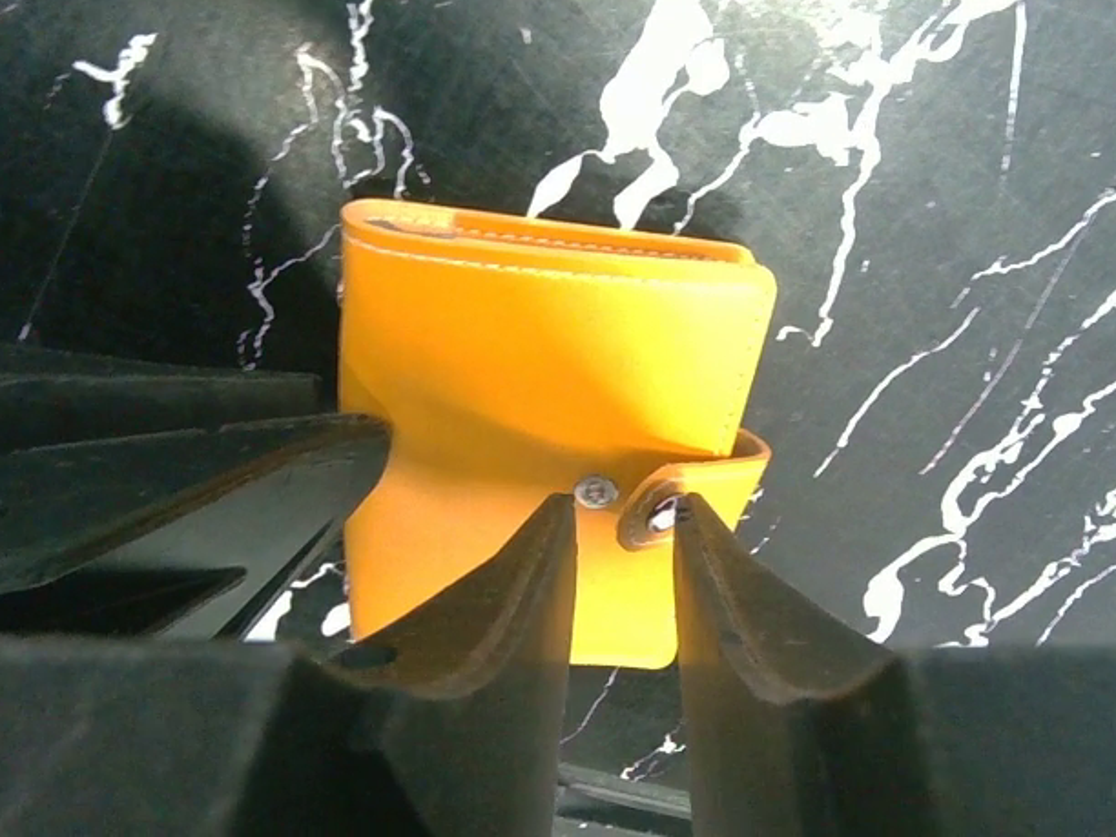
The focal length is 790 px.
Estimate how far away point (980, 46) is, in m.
0.141
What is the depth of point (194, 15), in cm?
11.7
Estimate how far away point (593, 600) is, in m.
0.176
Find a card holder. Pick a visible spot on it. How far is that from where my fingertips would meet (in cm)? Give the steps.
Where the fingertips would meet: at (622, 509), depth ≈ 14.9 cm
Card holder: at (553, 340), depth ≈ 13.7 cm
Forward = object depth − fingertip depth = 13.7 − 14.9 = -1.2 cm
Right of the fingertips ≈ -1.2 cm
Down from the fingertips ≈ -3.1 cm
Distance = √(forward² + right² + down²) = √((-1.2)² + (-1.2)² + (-3.1)²) = 3.5 cm
